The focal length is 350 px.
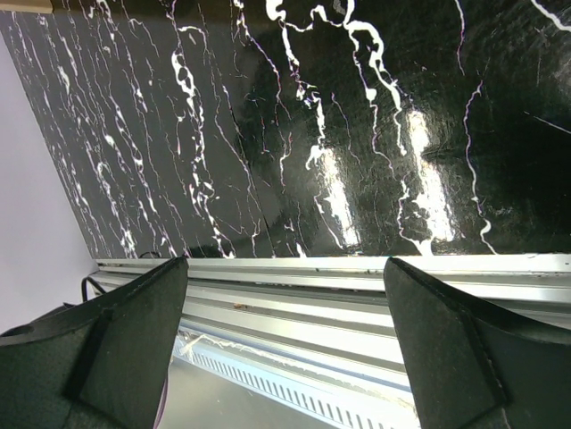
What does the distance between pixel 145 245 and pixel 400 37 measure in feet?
1.451

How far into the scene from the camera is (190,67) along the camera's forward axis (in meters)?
0.308

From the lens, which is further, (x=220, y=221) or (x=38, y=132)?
(x=38, y=132)

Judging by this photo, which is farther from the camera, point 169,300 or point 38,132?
point 38,132

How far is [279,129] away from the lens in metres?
0.260

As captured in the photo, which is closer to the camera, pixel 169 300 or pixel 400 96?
pixel 169 300

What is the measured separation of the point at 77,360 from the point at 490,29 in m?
0.195

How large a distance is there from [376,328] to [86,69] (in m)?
0.476

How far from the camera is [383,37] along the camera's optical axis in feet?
0.616

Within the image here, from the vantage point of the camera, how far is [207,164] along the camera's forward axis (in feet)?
1.109

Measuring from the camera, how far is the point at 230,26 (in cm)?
26.0

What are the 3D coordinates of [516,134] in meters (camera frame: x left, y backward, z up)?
(-0.106, -0.161, 0.039)

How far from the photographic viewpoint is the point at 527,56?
0.150 metres

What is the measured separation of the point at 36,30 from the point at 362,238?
0.606m

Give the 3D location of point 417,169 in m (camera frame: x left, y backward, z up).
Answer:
(-0.074, -0.199, 0.028)

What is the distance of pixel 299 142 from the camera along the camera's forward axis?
0.826 ft

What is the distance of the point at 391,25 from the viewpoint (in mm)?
183

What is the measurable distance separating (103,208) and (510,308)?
0.590 m

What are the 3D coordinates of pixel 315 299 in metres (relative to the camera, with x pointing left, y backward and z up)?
(-0.023, -0.303, -0.070)

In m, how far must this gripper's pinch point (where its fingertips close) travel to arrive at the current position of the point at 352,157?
0.105

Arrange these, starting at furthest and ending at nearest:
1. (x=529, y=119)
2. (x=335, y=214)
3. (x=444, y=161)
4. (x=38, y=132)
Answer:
1. (x=38, y=132)
2. (x=335, y=214)
3. (x=444, y=161)
4. (x=529, y=119)

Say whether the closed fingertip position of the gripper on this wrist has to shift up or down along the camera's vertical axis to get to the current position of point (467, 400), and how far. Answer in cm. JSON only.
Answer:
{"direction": "down", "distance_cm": 2.3}

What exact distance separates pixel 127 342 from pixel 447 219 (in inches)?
6.76

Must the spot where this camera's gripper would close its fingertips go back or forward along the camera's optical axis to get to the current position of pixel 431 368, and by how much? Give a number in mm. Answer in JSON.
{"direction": "back", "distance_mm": 48}

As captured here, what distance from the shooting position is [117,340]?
8.9cm

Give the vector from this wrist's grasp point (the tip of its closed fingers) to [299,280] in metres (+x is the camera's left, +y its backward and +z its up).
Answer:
(-0.011, -0.155, -0.034)

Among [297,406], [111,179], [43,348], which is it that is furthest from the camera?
[111,179]
